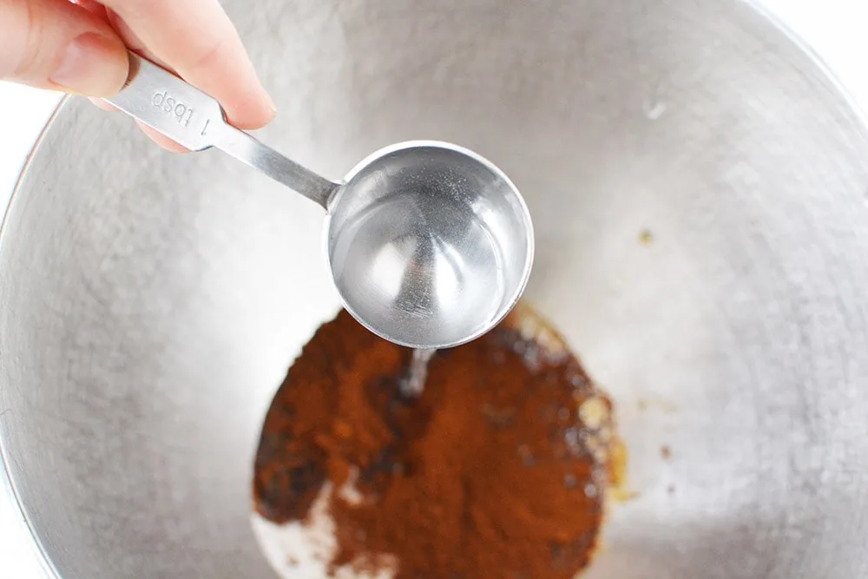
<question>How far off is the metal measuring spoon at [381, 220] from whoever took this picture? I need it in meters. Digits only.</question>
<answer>0.22</answer>
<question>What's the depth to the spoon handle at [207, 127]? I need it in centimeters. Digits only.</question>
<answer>19</answer>
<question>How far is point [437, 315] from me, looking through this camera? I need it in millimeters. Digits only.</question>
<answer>223</answer>
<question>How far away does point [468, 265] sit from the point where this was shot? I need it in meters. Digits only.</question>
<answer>0.22</answer>
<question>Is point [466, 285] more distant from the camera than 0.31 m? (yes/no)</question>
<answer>no</answer>
